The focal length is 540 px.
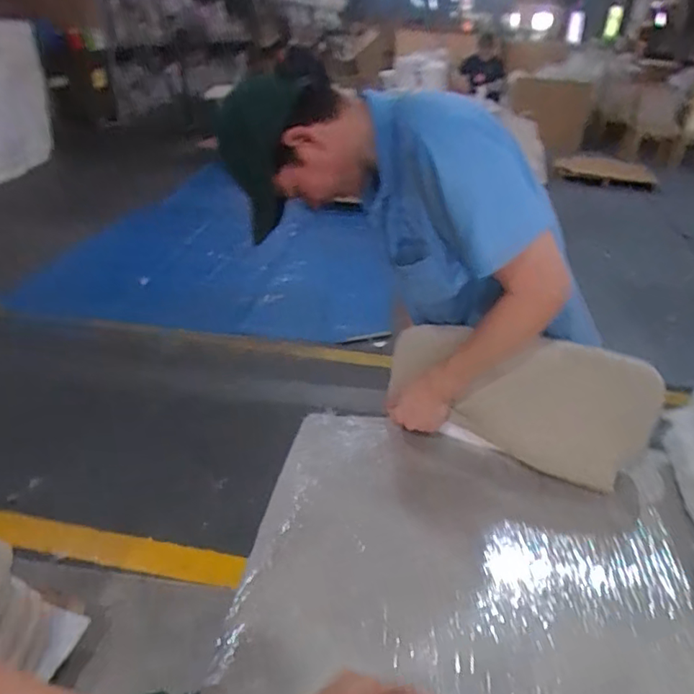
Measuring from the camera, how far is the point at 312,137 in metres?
0.793

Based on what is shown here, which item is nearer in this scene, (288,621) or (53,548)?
(288,621)

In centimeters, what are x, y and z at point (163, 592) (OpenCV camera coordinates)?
(-54.0, 72.2, 159.4)

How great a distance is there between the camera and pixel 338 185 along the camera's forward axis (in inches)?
35.54

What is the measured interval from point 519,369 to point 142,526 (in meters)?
1.797

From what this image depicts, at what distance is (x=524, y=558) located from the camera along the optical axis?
2.449ft

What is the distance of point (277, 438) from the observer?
2.125m

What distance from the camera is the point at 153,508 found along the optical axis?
7.083 ft

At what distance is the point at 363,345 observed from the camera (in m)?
2.872

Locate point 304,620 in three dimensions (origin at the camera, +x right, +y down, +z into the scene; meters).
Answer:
(-0.055, 0.354, 0.701)

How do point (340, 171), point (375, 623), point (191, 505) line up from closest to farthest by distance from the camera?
point (375, 623)
point (340, 171)
point (191, 505)

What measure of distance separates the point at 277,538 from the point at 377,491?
0.171 meters

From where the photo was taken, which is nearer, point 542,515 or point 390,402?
point 542,515

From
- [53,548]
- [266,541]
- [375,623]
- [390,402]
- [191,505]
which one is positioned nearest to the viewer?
[375,623]

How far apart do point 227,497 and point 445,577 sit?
1463 mm

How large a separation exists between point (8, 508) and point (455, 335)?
5.410ft

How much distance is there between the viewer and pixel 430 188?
32.14 inches

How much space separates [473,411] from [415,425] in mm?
115

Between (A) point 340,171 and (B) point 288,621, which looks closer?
(B) point 288,621

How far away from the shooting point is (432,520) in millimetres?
824

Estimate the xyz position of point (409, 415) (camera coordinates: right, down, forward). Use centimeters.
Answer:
(11.6, 12.7, 101.2)

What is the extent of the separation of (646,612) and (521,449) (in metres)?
0.300

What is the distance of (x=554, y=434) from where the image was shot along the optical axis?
0.898 m
